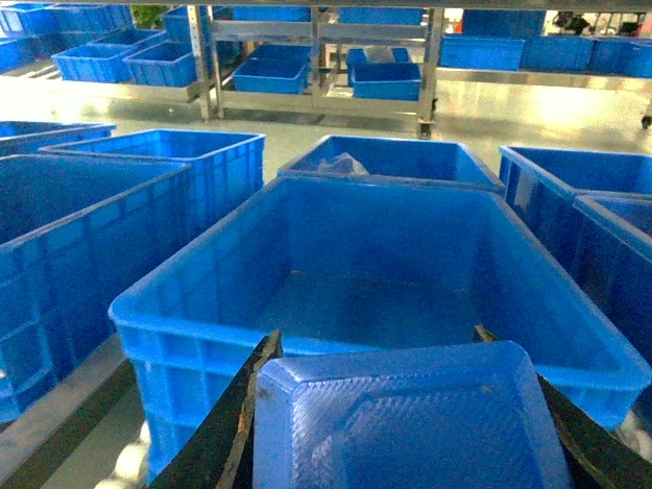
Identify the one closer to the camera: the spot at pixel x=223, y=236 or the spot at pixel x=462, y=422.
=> spot at pixel x=462, y=422
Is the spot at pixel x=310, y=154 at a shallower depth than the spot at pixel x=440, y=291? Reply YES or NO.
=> NO
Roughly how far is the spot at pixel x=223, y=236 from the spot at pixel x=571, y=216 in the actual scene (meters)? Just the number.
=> 0.493
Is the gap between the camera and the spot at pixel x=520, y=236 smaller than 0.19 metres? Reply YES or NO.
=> NO
